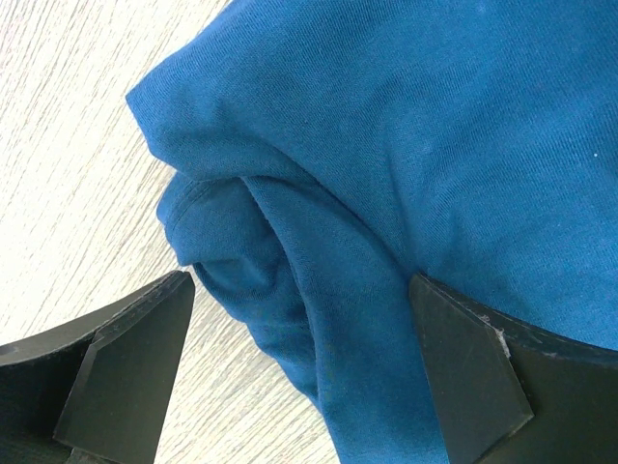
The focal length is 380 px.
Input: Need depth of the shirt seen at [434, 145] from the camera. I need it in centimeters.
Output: Somewhere near 11.9 centimeters.
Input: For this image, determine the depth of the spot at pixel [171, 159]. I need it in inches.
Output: Depth: 5.0 inches.
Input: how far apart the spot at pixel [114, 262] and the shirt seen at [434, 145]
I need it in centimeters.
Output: The distance is about 17.5 centimeters.
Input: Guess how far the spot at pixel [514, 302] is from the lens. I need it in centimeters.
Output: It's roughly 12.5 centimeters from the lens.
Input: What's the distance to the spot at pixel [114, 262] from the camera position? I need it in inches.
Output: The camera is 8.1 inches from the spot at pixel [114, 262].
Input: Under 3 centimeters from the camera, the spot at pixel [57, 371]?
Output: no
